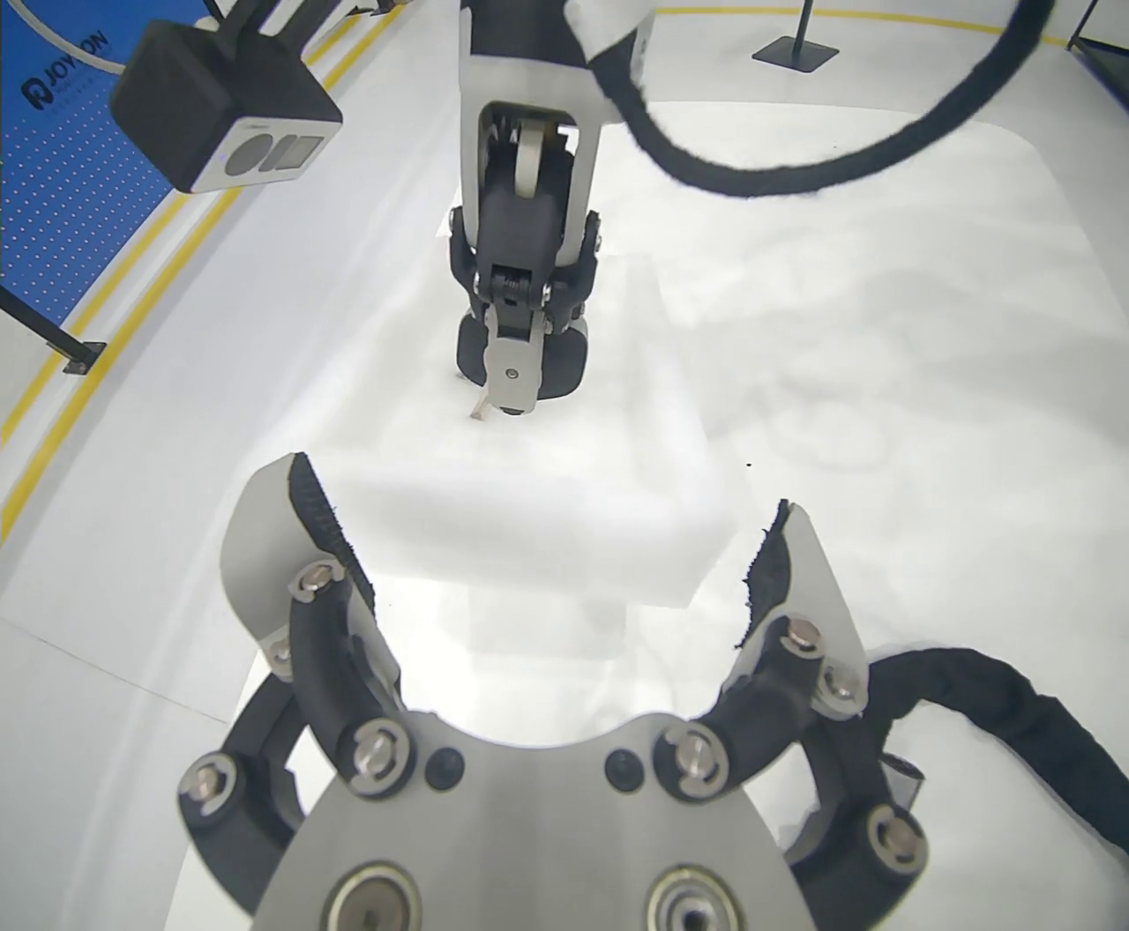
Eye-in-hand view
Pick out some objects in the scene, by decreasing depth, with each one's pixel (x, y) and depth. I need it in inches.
1. black metal stand: [796, 54]; 64.8 in
2. black camera: [235, 104]; 3.9 in

